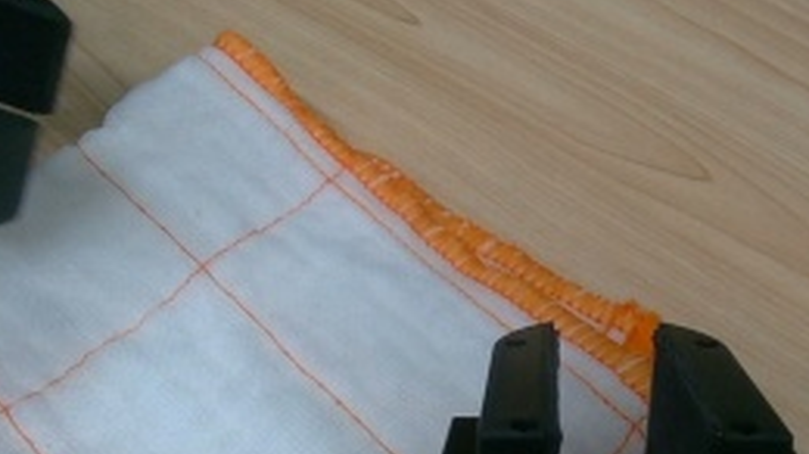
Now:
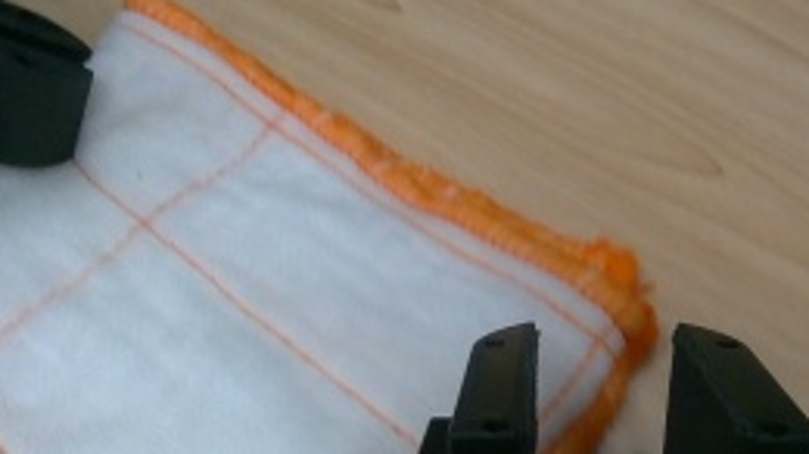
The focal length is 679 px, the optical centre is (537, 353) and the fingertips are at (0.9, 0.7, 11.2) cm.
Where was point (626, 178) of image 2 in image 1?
[624, 181]
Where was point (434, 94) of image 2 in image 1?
[449, 101]
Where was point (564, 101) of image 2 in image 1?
[568, 110]
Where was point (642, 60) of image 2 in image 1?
[639, 75]
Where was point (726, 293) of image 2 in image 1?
[710, 286]
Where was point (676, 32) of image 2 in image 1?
[671, 50]
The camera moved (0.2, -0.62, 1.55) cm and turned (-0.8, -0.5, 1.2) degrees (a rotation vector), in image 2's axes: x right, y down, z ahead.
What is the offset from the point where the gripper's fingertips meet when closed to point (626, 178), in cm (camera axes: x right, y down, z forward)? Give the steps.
Match in image 1: (624, 181)
Lens distortion: small
Without the rotation = (624, 181) rotated by (0.8, 0.5, -1.2) degrees = (627, 169)
Shift in y = 169 − 178 = -9 px, too small to triangulate
Estimated depth ≈ 15.4 cm
Right of the camera = (x − centre x) × depth ÷ focal length = (626 − 537) × 15.4 ÷ 679 = 2.0 cm
Down from the camera = (y − centre y) × depth ÷ focal length = (178 − 353) × 15.4 ÷ 679 = -4.0 cm
From the fingertips = (right, down, depth) − fingertips = (2.0, -4.0, 15.4) − (0.9, 0.7, 11.2) = (1.1, -4.7, 4.2) cm
Would the fingertips close on that exact spot? no
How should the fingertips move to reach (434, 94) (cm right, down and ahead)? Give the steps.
Match in image 1: (449, 101)
Lens distortion: small, but the point shifts too little to triangulate reliably
Estimated depth ≈ 16.6 cm
Right of the camera = (x − centre x) × depth ÷ focal length = (434 − 537) × 16.6 ÷ 679 = -2.5 cm
Down from the camera = (y − centre y) × depth ÷ focal length = (94 − 353) × 16.6 ÷ 679 = -6.3 cm
From the fingertips = (right, down, depth) − fingertips = (-2.5, -6.3, 16.6) − (0.9, 0.7, 11.2) = (-3.4, -7.0, 5.4) cm
Would the fingertips close on that exact spot? no
